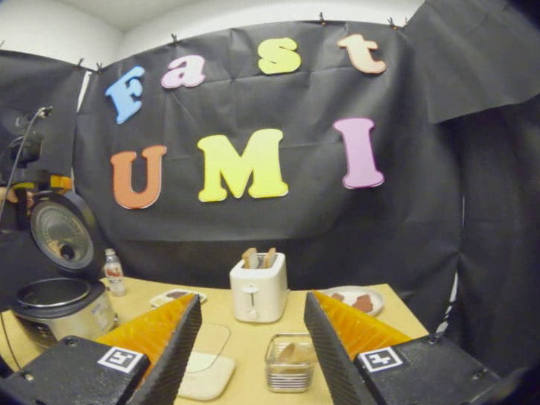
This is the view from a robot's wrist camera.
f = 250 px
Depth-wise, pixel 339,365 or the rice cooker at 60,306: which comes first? pixel 339,365
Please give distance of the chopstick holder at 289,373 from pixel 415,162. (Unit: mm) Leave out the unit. 882
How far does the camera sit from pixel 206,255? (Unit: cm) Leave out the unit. 89.4
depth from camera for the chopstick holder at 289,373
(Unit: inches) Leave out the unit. 10.2
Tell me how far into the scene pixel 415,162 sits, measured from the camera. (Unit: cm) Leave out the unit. 79.8
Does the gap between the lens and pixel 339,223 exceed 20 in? Yep.
